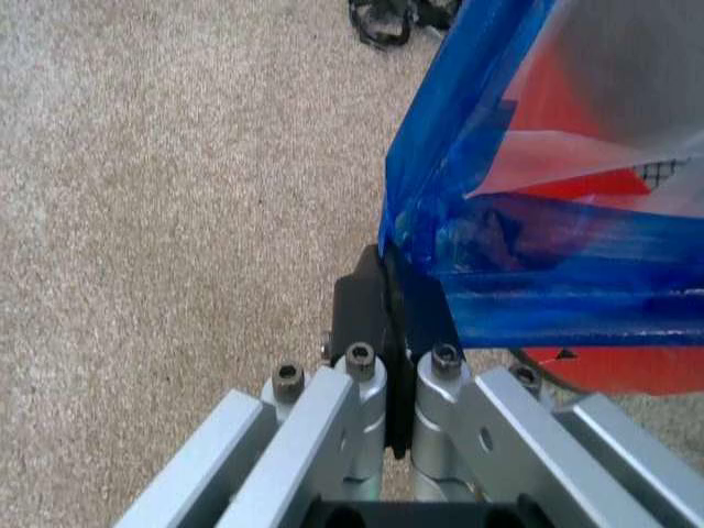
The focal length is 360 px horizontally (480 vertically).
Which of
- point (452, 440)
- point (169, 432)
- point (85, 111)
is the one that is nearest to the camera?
point (452, 440)

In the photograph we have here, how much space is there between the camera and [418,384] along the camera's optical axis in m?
0.089

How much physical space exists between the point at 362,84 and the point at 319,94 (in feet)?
0.124

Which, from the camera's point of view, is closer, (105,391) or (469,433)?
(469,433)

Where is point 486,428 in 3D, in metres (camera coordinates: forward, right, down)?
(0.074, 0.028, 0.026)

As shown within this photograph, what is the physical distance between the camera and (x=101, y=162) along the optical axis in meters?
0.287

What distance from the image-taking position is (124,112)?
0.299 m

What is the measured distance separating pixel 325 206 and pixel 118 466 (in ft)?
0.638

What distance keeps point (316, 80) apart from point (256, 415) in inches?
10.85

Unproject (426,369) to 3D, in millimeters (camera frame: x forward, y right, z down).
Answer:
(90, 18, 20)

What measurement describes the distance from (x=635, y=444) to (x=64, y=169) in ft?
1.206

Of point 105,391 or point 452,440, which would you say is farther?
point 105,391

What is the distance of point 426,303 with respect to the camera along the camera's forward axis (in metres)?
0.111

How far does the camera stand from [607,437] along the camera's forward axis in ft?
0.220

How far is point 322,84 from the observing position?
30.9 cm

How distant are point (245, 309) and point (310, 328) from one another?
0.049 meters

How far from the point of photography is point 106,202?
10.93 inches

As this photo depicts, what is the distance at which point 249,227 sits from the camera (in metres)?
0.276

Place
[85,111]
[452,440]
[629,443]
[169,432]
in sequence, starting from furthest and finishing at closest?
[85,111] → [169,432] → [452,440] → [629,443]

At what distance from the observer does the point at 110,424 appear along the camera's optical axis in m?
0.237

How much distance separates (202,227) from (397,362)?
0.221 metres

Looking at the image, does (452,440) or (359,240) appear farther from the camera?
(359,240)

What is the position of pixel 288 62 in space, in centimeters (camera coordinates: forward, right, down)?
(31.4, -5.7, -13.3)
